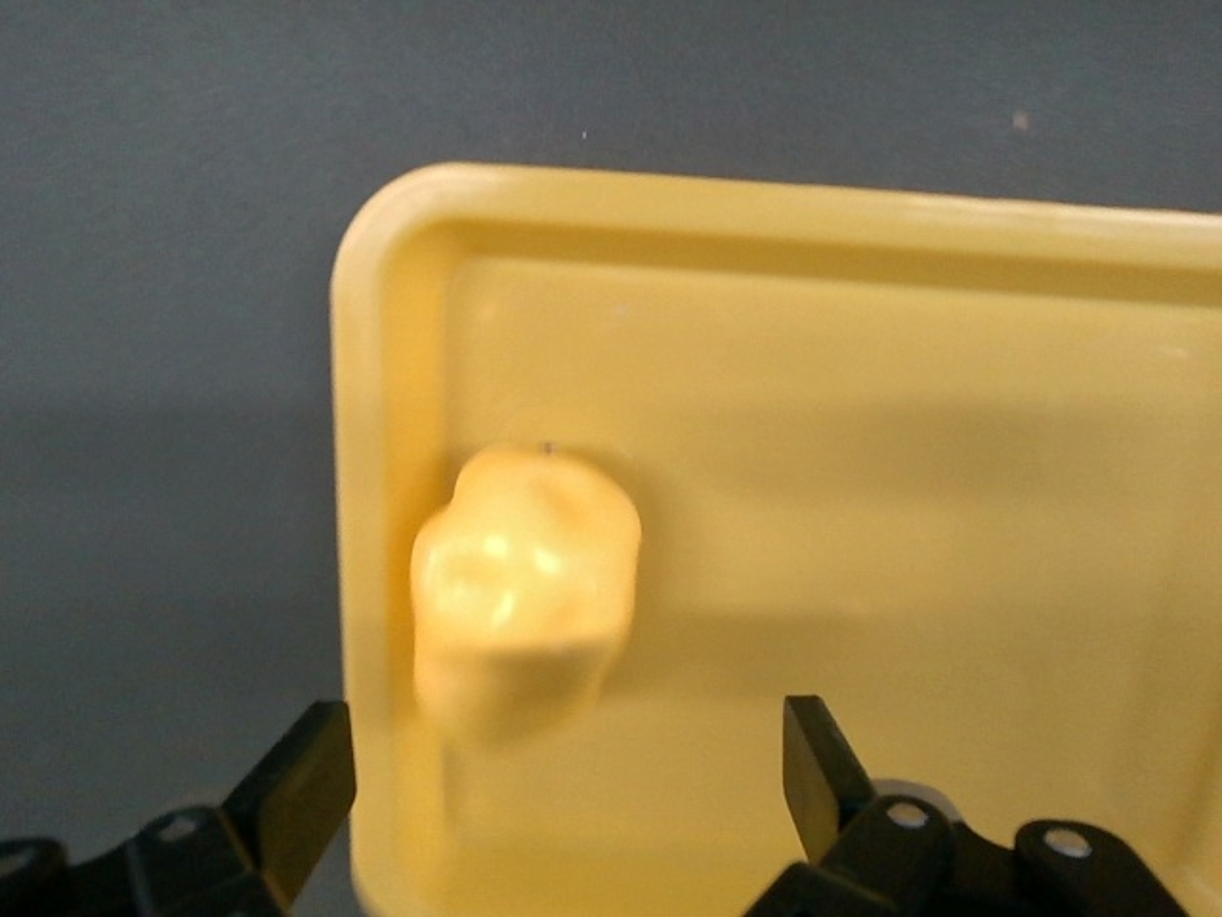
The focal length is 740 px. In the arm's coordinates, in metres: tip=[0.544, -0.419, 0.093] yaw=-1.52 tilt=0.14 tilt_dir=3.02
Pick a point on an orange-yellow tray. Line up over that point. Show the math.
Orange-yellow tray: pixel (860, 381)
Spot straight below the gripper: (584, 644)
Gap right in the image ~ 0.086 m
Gap up in the image ~ 0.070 m
Image right, in the arm's axes = (cos(yaw), sin(yaw)) = (cos(-1.52), sin(-1.52)) = (0.051, -0.999)
Image up, in the arm's axes = (-sin(yaw), cos(yaw)) = (0.999, 0.051)
Move = gap right * image right + gap up * image up = 0.086 * (0.051, -0.999) + 0.070 * (0.999, 0.051) = (0.074, -0.082) m
New position = tip + move = (0.544, -0.419) + (0.074, -0.082) = (0.618, -0.501) m
Length of the move = sqrt(0.074**2 + (-0.082)**2) = 0.110 m
Lined up already (within 0.02 m)? 0.110 >= 0.02, so no
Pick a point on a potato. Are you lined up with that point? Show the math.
Potato: pixel (526, 585)
Spot straight below the gripper: (584, 644)
Gap right in the image ~ -0.015 m
Gap up in the image ~ 0.021 m
Image right, in the arm's axes = (cos(yaw), sin(yaw)) = (cos(-1.52), sin(-1.52)) = (0.051, -0.999)
Image up, in the arm's axes = (-sin(yaw), cos(yaw)) = (0.999, 0.051)
Move = gap right * image right + gap up * image up = -0.015 * (0.051, -0.999) + 0.021 * (0.999, 0.051) = (0.020, 0.016) m
New position = tip + move = (0.544, -0.419) + (0.020, 0.016) = (0.564, -0.403) m
Length of the move = sqrt(0.020**2 + 0.016**2) = 0.026 m
Lined up (within 0.02 m)? 0.026 >= 0.02, so no
